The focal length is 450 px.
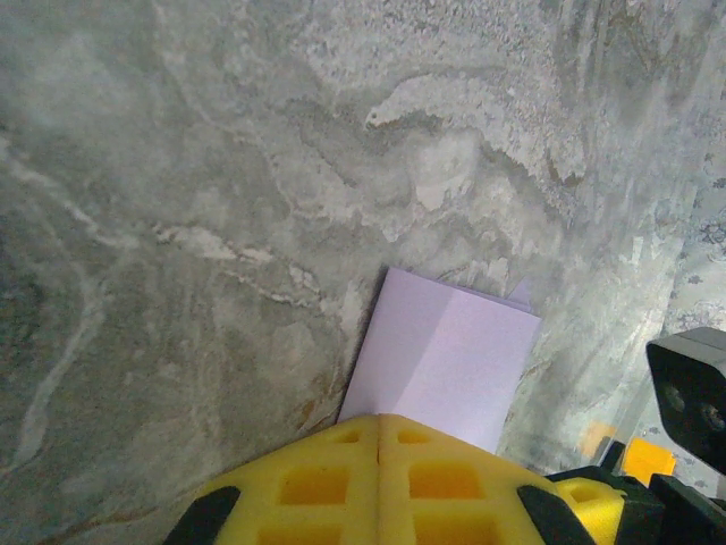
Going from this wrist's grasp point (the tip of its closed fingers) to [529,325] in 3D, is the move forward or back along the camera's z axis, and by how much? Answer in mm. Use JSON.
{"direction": "forward", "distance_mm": 39}

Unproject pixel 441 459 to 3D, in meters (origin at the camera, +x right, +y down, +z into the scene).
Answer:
(0.012, 0.030, 0.071)

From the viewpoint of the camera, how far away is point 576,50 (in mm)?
132

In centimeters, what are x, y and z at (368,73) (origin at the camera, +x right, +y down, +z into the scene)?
(0.0, -3.2, 7.1)

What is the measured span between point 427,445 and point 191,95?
6.3 centimetres

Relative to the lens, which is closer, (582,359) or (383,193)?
(383,193)

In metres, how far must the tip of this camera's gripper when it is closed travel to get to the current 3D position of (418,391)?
0.014

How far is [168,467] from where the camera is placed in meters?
0.061

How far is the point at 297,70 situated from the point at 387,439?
61mm

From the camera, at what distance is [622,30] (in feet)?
0.516

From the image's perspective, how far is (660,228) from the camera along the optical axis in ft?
1.063

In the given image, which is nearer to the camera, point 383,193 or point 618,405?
point 383,193

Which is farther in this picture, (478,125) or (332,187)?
(478,125)

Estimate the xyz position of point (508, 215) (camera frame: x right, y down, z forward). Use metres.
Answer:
(0.039, -0.016, 0.123)

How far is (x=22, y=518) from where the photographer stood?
48mm

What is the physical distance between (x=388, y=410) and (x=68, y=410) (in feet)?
0.191

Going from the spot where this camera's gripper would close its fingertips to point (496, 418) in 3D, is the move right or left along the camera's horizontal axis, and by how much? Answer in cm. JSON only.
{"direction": "right", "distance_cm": 3.7}

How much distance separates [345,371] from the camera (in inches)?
3.35

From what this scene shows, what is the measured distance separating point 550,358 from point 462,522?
14.6cm

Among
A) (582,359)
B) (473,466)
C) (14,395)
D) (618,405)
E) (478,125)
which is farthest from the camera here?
(618,405)

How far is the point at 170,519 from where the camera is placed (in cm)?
6.3

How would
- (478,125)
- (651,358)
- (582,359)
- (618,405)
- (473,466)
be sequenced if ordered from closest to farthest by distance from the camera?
(473,466) < (478,125) < (651,358) < (582,359) < (618,405)

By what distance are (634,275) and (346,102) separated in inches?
11.20

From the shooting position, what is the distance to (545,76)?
0.392 ft

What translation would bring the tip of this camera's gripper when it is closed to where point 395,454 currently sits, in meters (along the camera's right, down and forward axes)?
(0.003, -0.005, -0.020)

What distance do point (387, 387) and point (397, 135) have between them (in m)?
0.049

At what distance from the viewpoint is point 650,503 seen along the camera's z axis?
0.544ft
